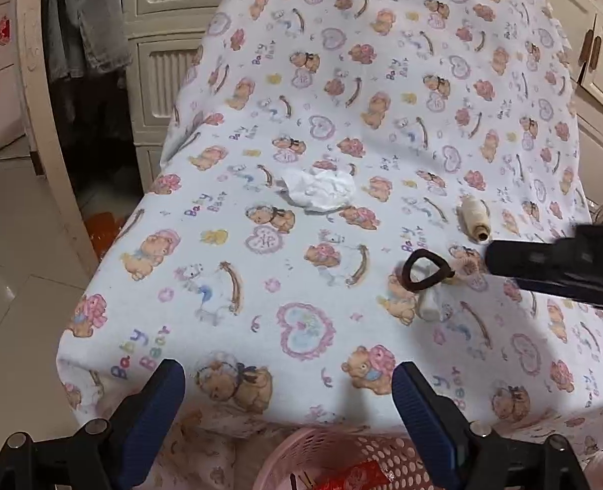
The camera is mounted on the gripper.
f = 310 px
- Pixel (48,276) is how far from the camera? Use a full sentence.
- As far as I can tell, pixel (48,276) is 637 mm from the camera.
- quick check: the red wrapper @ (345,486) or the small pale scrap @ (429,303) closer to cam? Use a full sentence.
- Between the red wrapper @ (345,486) and the small pale scrap @ (429,303), the one that comes first in depth is the small pale scrap.
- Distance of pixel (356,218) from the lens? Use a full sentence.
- Pixel (356,218) sits 248 mm from the camera.
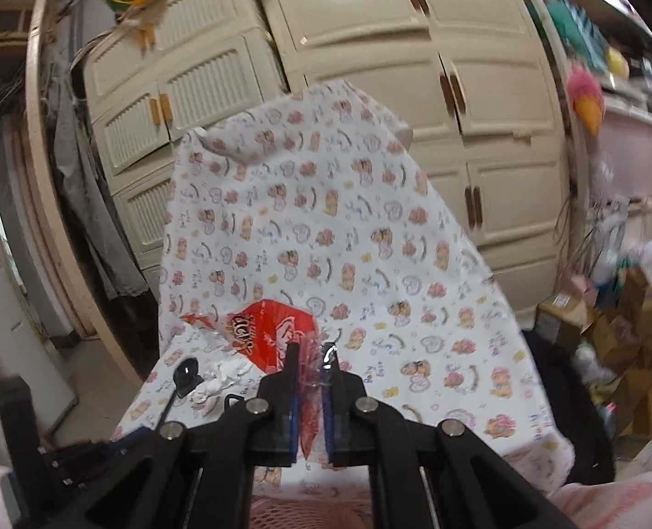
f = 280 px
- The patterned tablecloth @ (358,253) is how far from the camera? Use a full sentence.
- As far as I can tell, the patterned tablecloth @ (358,253) is 481 mm from the camera.
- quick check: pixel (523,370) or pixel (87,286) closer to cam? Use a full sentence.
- Between pixel (523,370) and pixel (87,286), the one that comes first in depth is pixel (523,370).
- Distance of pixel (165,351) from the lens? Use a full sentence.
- Pixel (165,351) sits 484 mm from the camera.
